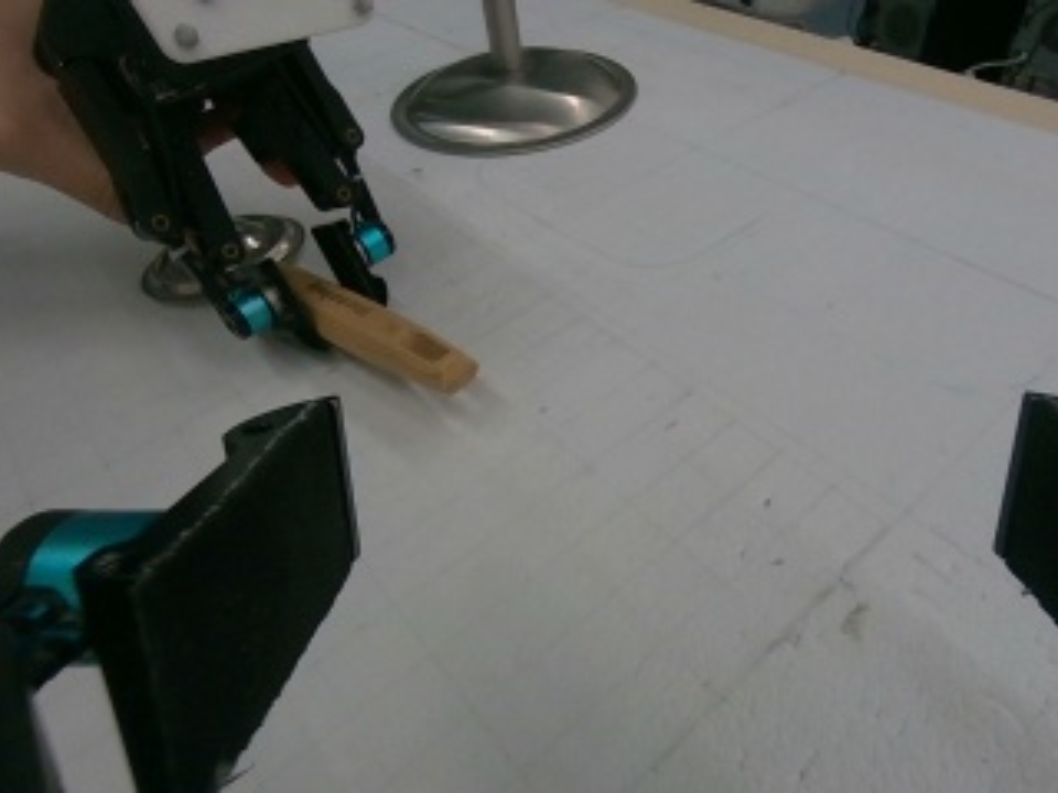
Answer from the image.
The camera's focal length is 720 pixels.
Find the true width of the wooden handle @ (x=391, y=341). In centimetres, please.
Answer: 2.0 cm
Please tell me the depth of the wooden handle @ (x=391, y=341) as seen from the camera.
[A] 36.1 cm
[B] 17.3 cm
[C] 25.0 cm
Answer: [C]
